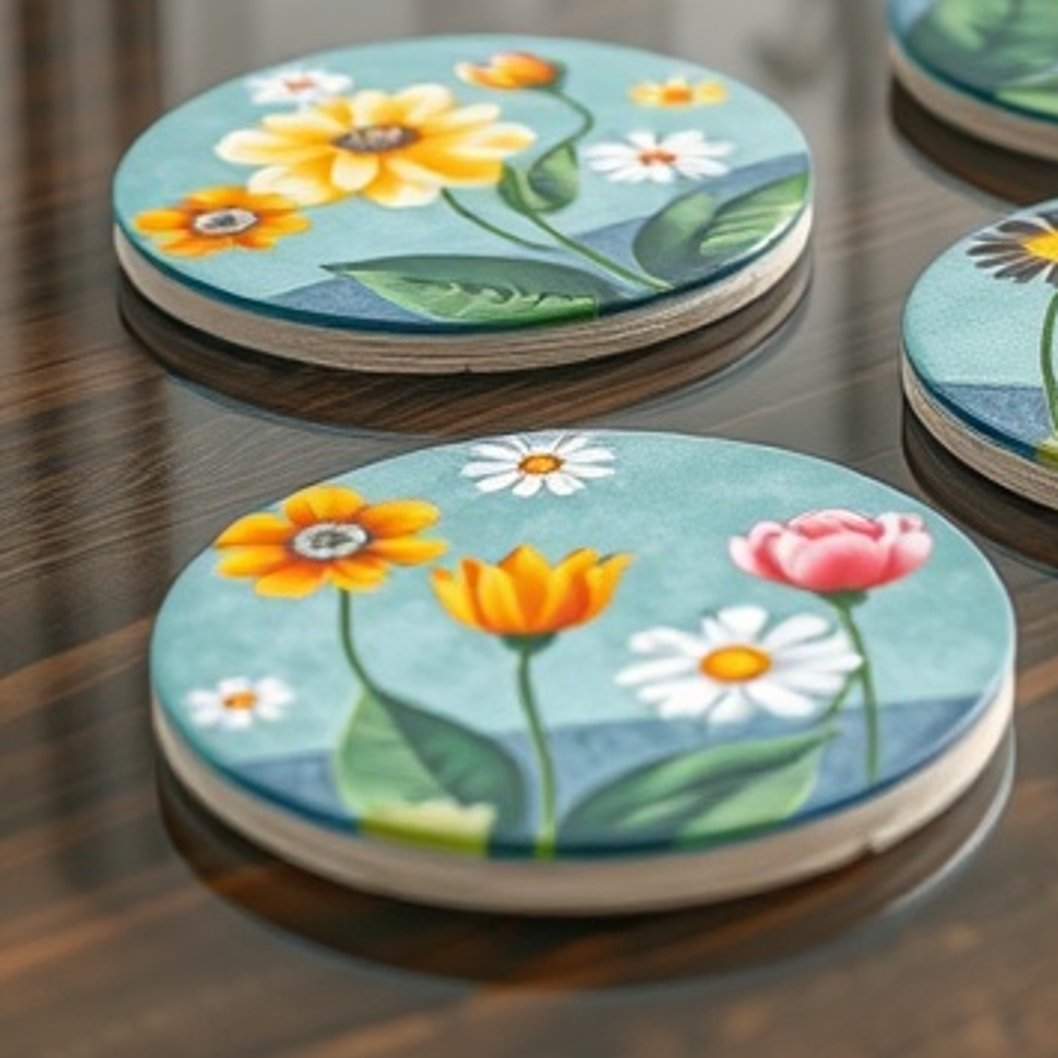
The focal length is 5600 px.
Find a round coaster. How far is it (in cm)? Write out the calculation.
Location: (585, 675)
Edges: (150, 680), (1011, 663)
Apparent span = sqrt((1011 - 150)^2 + (680 - 663)^2) = 861 px
Real span: about 10.0 cm
Distance = focal length * real span / apparent span = 5600 * 10.0 / 861 = 65.0 cm
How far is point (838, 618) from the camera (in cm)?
65.8
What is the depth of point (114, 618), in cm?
67.4
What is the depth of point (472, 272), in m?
0.718
